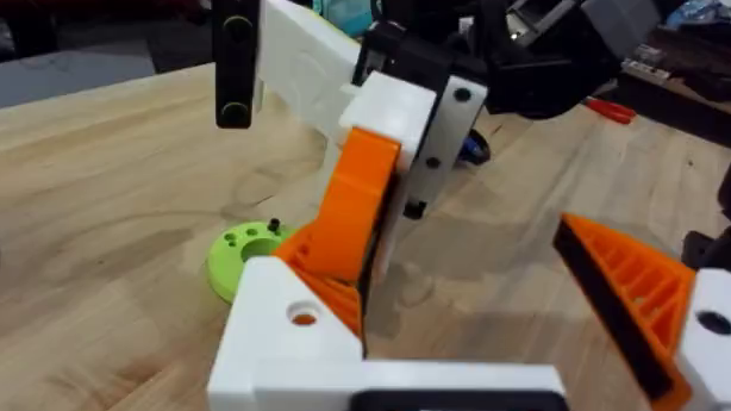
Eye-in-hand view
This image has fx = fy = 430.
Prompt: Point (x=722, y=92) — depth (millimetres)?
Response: It's about 1209 mm away.

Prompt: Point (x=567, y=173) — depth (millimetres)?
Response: It's about 613 mm away.

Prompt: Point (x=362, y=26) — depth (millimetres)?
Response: It's about 765 mm away.

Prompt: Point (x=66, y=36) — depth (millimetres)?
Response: It's about 1501 mm away.

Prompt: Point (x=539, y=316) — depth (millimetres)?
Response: It's about 386 mm away.

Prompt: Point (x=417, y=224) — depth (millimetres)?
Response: It's about 458 mm away.

